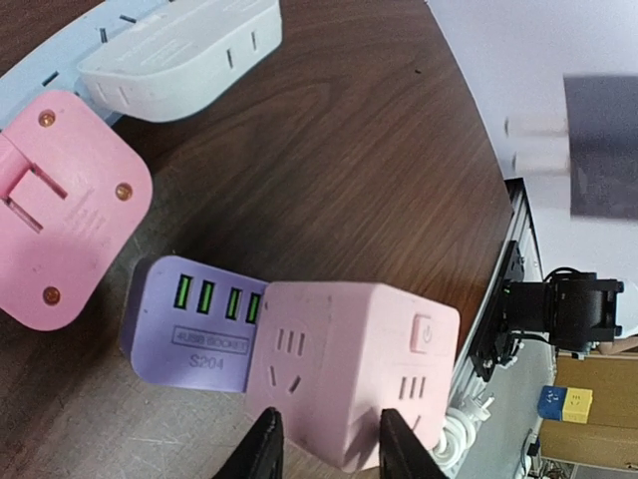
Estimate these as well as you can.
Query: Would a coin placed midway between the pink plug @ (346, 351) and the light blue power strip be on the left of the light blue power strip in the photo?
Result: no
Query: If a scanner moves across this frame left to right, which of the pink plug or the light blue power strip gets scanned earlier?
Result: the light blue power strip
